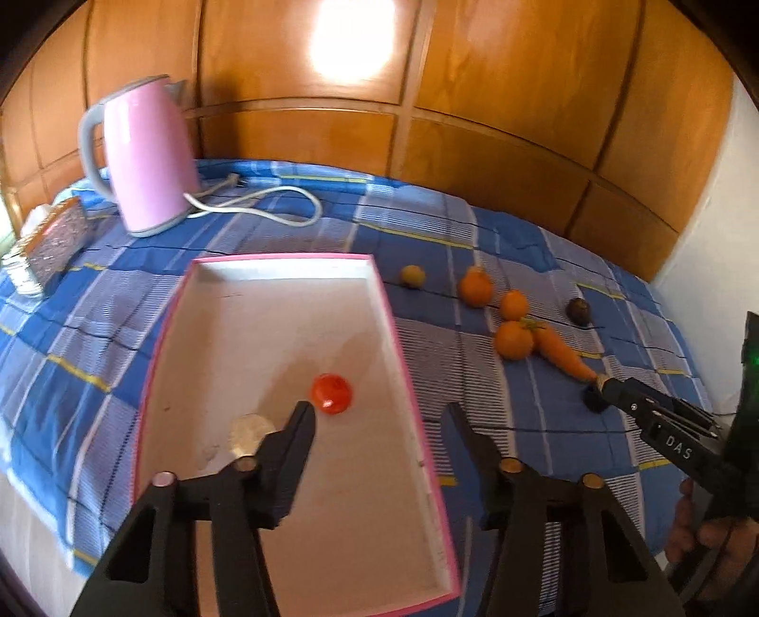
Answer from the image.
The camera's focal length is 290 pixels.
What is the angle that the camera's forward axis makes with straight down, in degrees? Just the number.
45
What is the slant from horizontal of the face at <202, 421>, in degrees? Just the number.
1
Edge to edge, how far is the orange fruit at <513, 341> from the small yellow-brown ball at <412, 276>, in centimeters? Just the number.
9.5
